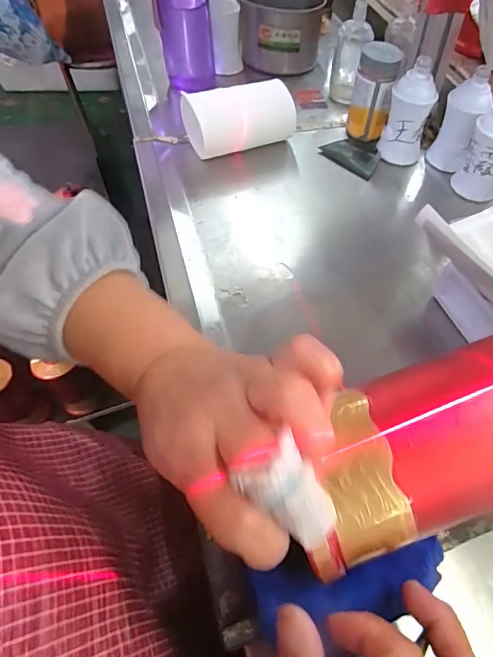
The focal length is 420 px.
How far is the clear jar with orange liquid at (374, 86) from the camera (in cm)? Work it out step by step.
Endpoints: (385, 41), (360, 142)
Physical size ≈ 13.6 cm
Size in the image = sqrt((385 - 360)^2 + (142 - 41)^2) = 104 px
Depth = focal length * physical size / size in the image = 420 * 13.6 / 104 = 54.9 cm
